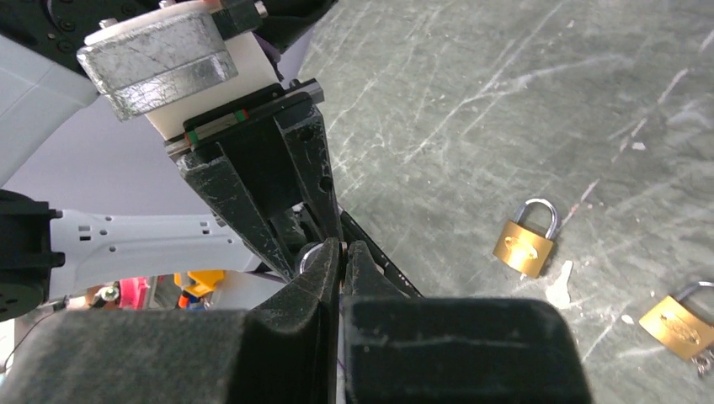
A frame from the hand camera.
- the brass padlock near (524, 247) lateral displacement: right: 6.2 inches
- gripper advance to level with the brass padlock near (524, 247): 4.2 inches
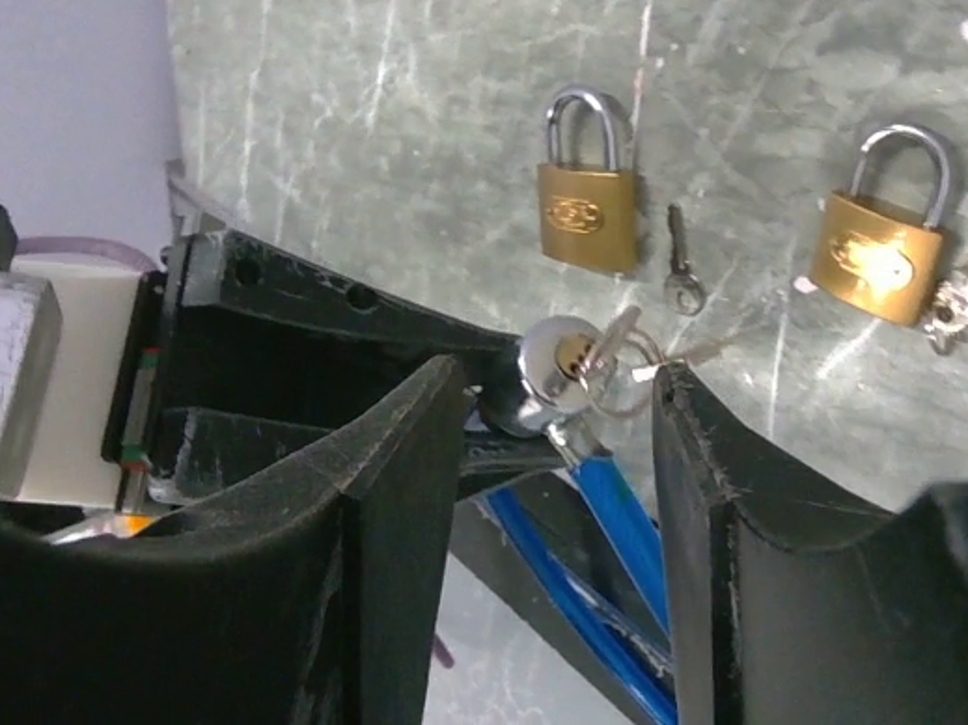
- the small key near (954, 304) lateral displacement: right: 4.4 inches
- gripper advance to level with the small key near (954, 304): 2.6 inches
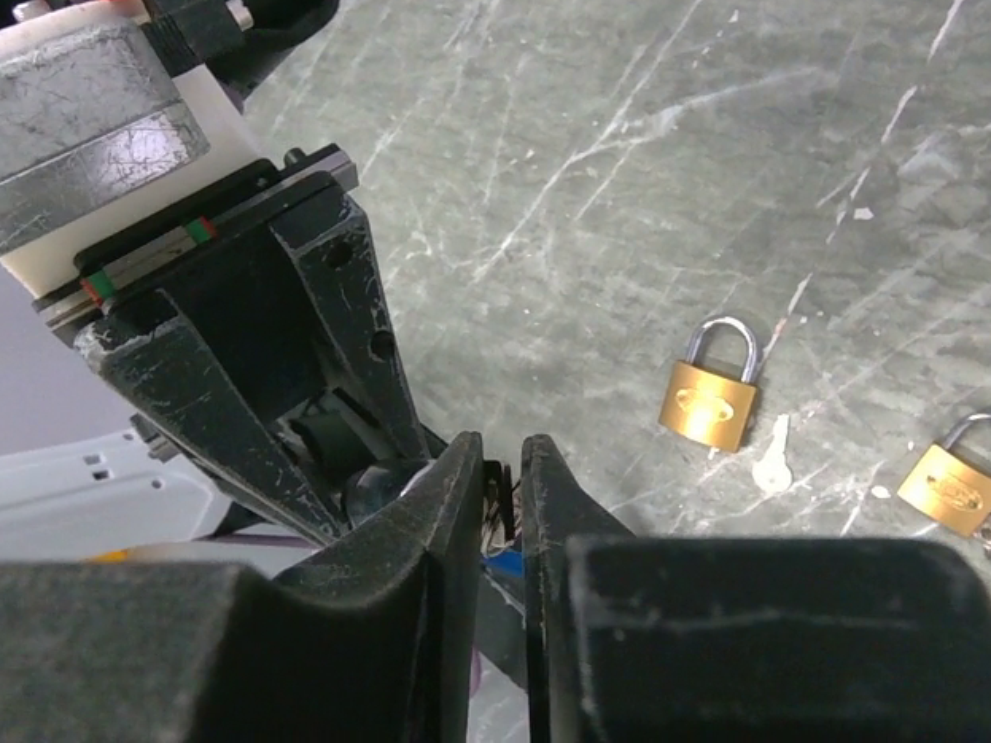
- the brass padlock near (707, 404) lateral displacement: right: 4.0 inches
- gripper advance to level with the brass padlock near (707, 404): 5.7 inches
